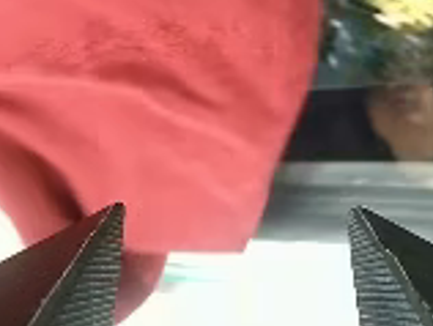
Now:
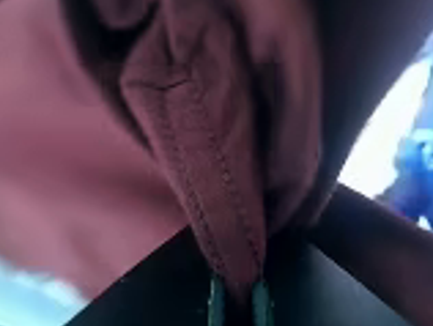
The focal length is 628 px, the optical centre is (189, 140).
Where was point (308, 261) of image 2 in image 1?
on the gripper
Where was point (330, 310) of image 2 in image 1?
on the gripper
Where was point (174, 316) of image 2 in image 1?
on the gripper
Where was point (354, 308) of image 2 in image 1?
on the gripper
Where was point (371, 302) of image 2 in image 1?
on the gripper
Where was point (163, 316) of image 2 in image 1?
on the gripper
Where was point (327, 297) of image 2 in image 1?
on the gripper
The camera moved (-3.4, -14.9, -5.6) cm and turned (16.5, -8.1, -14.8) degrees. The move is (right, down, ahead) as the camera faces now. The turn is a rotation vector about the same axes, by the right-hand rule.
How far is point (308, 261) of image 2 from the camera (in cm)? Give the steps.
In image 1: it moves with the camera, so can't triangulate
Depth by eye ≈ 13.3 cm
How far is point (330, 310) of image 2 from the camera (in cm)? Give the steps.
In image 1: it moves with the camera, so can't triangulate
Depth by eye ≈ 11.2 cm
